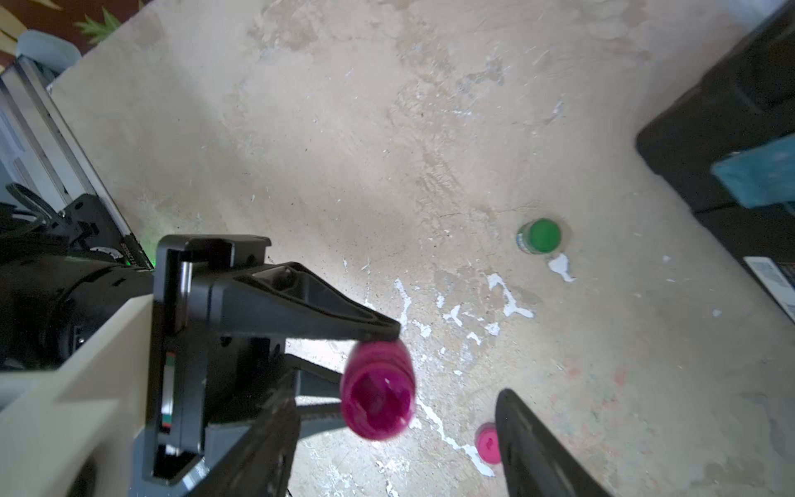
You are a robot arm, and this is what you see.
Dragging the mouse pointer from the green lid to the magenta paint jar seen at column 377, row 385 in this image, which way would it move, left or right?
=> Left.
Cutting a strip off one side of this photo to lose the green lid but keep the magenta paint jar, which side should I cut, right or left?
=> Right.
If a horizontal line swept down the image from its top edge, which would it touch first, the magenta paint jar or the green lid?
=> The green lid.
Pulling a blind down over this picture from the top, which disappears first: the magenta paint jar or the green lid?
=> The green lid.
Does the magenta paint jar miss out on being the less distant of it and the green lid from the lens?
=> No.
